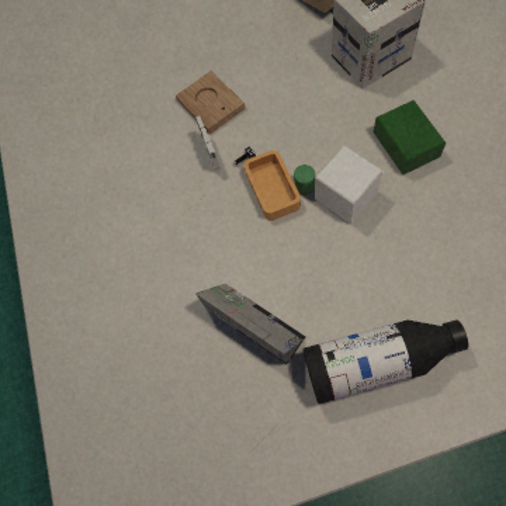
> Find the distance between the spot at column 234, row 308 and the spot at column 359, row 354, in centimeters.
Approximately 13.0 centimetres.
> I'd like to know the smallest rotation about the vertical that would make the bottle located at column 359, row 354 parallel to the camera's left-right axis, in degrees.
Approximately 14 degrees.
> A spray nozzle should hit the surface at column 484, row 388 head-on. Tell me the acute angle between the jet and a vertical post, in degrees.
Approximately 0 degrees.
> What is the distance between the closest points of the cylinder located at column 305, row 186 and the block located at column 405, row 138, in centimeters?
Approximately 9.3 centimetres.
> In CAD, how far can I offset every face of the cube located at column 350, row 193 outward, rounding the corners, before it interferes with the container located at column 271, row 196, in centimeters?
Approximately 1.7 centimetres.
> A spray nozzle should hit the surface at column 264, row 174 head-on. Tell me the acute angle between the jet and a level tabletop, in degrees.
Approximately 90 degrees.
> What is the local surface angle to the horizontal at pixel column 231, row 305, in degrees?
Approximately 58 degrees.
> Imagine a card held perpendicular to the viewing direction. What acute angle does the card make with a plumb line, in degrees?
Approximately 68 degrees.
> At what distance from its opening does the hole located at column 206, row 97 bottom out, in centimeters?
Approximately 0.4 centimetres.
